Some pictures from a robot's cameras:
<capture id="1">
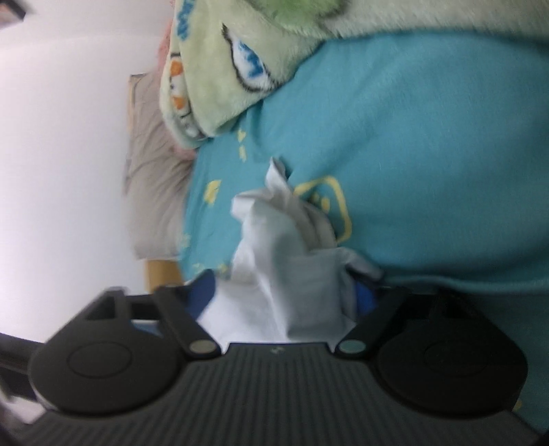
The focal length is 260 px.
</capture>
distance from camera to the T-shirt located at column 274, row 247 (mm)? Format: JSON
{"result_mm": 126}
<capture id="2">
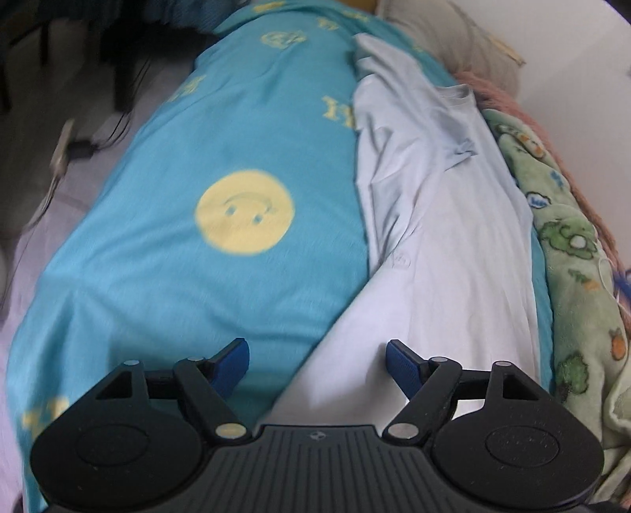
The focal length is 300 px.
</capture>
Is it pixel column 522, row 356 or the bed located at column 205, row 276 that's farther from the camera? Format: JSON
{"result": "pixel column 522, row 356"}
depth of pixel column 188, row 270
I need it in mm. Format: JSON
{"result_mm": 174}
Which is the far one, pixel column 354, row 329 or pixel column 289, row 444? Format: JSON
{"result": "pixel column 354, row 329"}
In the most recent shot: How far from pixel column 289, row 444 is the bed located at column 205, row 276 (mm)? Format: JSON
{"result_mm": 143}
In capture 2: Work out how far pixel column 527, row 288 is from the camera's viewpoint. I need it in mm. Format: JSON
{"result_mm": 377}
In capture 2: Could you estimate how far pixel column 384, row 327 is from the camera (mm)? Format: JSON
{"result_mm": 198}
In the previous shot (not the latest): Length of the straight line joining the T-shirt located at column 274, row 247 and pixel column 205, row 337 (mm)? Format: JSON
{"result_mm": 69}
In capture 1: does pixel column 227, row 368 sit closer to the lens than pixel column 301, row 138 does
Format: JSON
{"result": true}
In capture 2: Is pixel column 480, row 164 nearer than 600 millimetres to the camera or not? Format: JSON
{"result": true}
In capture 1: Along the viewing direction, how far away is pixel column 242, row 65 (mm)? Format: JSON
{"result_mm": 219}
